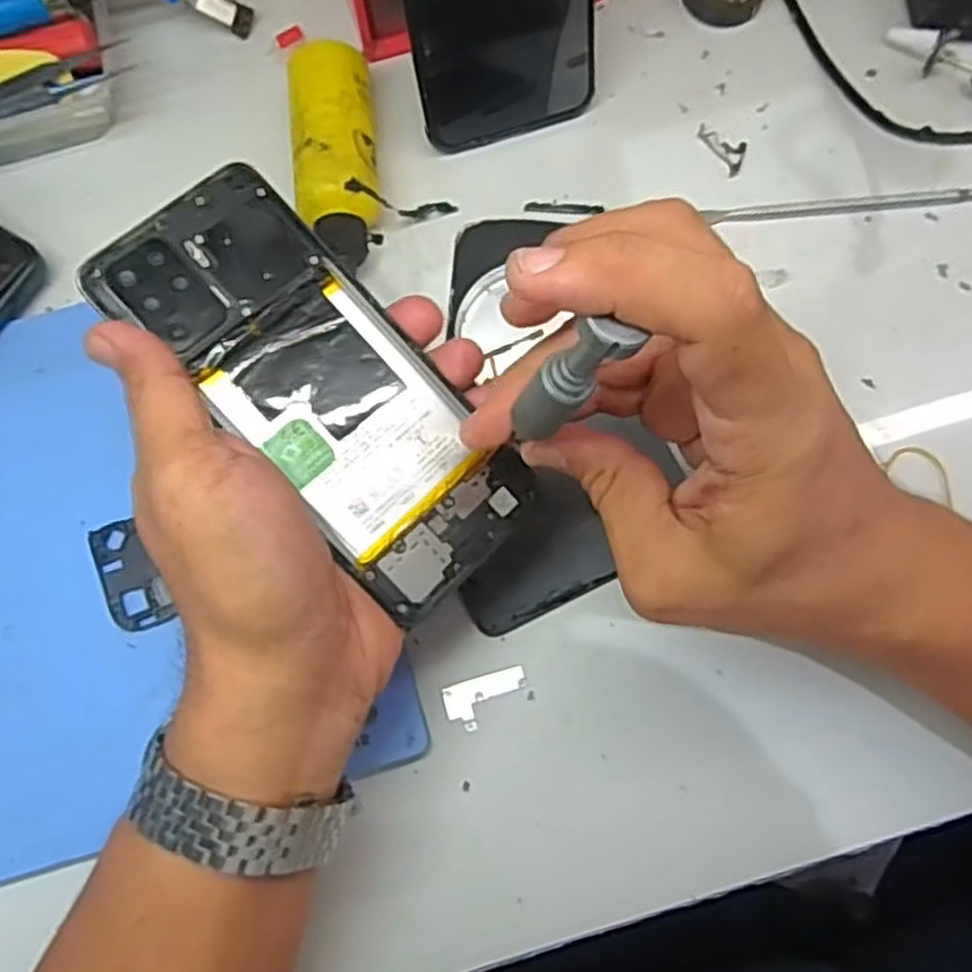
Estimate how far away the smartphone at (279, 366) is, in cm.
28.3
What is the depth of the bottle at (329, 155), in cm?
36.5
